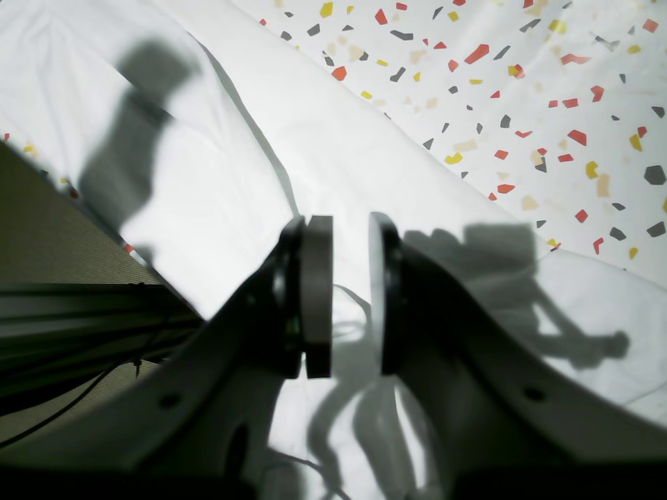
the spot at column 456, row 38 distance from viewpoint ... 0.307 metres
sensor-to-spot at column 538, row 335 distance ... 0.272 metres
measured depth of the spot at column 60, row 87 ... 0.365 metres
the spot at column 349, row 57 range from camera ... 0.321 metres
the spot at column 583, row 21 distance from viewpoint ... 0.290 metres
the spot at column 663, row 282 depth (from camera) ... 0.261 metres
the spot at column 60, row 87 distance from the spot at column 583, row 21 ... 0.460 metres
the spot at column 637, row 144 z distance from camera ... 0.274 metres
